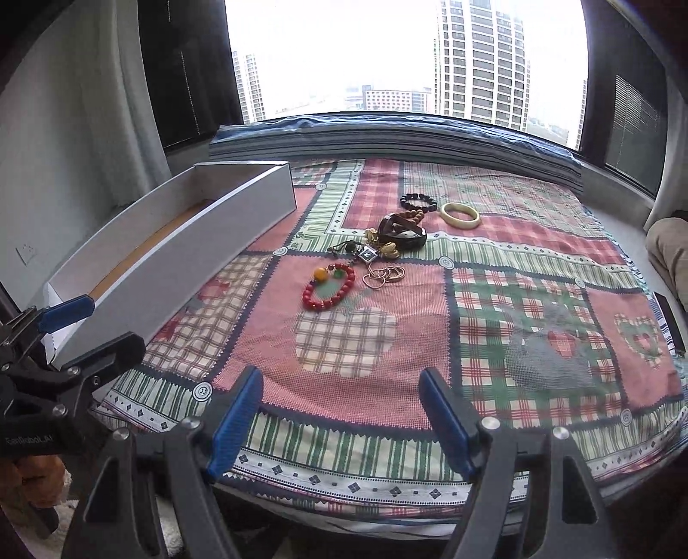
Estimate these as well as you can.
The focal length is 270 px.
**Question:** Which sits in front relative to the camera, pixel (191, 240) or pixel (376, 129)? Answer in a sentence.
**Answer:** Between pixel (191, 240) and pixel (376, 129), the one that comes first in depth is pixel (191, 240).

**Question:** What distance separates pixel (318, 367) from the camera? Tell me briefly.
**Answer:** The depth of pixel (318, 367) is 255 mm.

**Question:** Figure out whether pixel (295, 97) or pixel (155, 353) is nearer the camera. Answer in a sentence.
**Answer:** In the comparison between pixel (155, 353) and pixel (295, 97), the closer to the camera is pixel (155, 353).

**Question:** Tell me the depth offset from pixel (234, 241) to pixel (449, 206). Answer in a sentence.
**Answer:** The distance from the camera to pixel (449, 206) minus the distance to pixel (234, 241) comes out to 62 mm.

